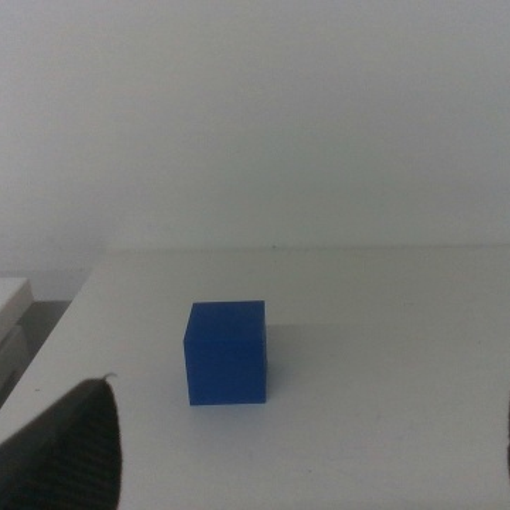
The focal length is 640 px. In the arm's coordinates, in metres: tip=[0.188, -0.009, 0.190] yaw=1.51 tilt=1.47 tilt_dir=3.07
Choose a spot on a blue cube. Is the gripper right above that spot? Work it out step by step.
Blue cube: at (225, 352)
Where the gripper would land: below the picture
Error right in the picture ~ -0.043 m
Error up in the picture ~ 0.244 m
Picture right, in the arm's axes = (cos(yaw), sin(yaw)) = (cos(1.51), sin(1.51)) = (0.061, 0.998)
Picture up, in the arm's axes = (-sin(yaw), cos(yaw)) = (-0.998, 0.061)
Move = error right * picture right + error up * picture up = -0.043 * (0.061, 0.998) + 0.244 * (-0.998, 0.061) = (-0.246, -0.028) m
Target = tip + move = (0.188, -0.009) + (-0.246, -0.028) = (-0.058, -0.037) m
Length of the move = sqrt((-0.246)**2 + (-0.028)**2) = 0.248 m
Lined up (within 0.02 m)? 0.248 >= 0.02, so no
